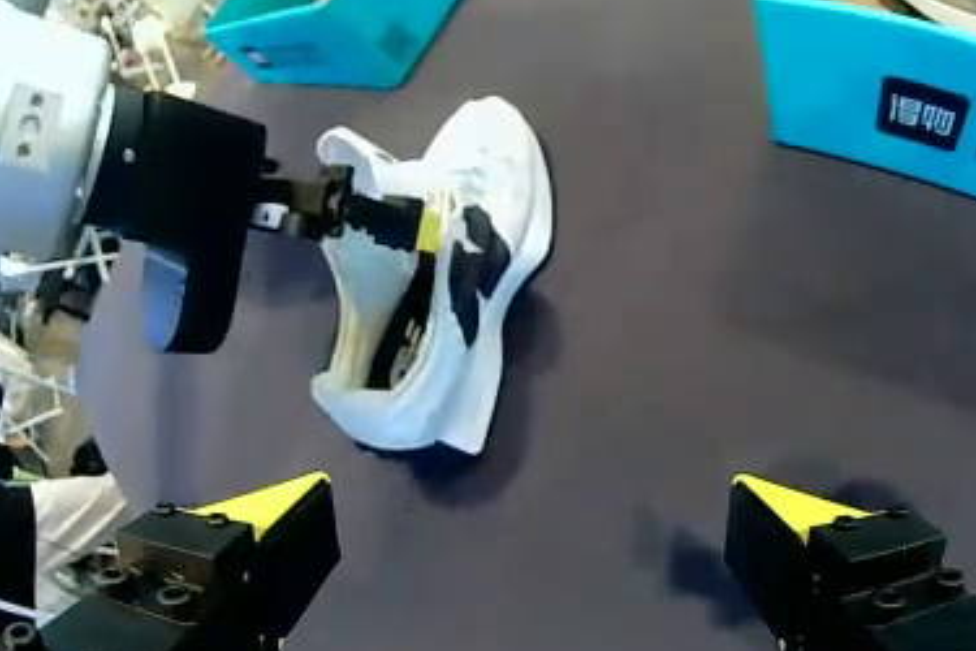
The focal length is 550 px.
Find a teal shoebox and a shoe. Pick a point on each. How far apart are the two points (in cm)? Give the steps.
Teal shoebox: at (888, 89), depth: about 25.6 cm
Shoe: at (412, 376), depth: about 32.8 cm
Gap across the image: about 32.9 cm
Depth gap = 32.8 - 25.6 = 7.2 cm
Distance = sqrt(gap across the image^2 + depth gap^2) = sqrt(32.9^2 + 7.2^2) = 33.7 cm
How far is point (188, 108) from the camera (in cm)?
18.9
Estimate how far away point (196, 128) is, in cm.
19.2
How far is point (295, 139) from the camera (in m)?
0.643
